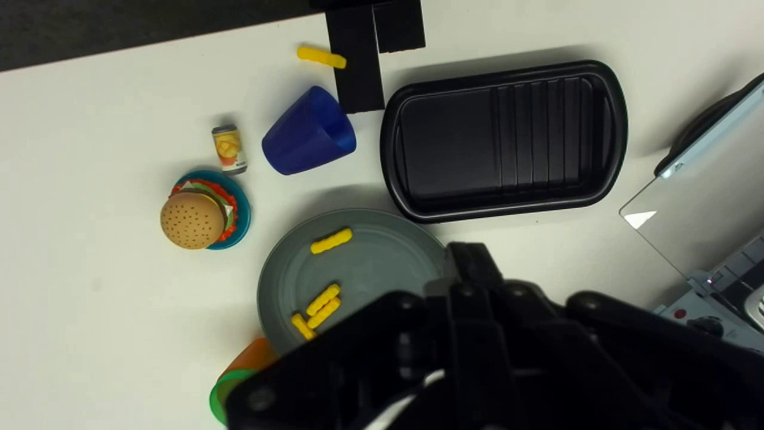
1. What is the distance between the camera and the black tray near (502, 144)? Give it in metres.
about 0.492 metres
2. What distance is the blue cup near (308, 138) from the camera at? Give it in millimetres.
about 432 millimetres
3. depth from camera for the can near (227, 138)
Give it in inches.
about 19.1 inches
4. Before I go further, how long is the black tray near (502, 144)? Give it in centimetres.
about 25.8 centimetres
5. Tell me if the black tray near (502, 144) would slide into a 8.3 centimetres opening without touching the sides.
no
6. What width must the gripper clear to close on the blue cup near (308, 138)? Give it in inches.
about 2.6 inches
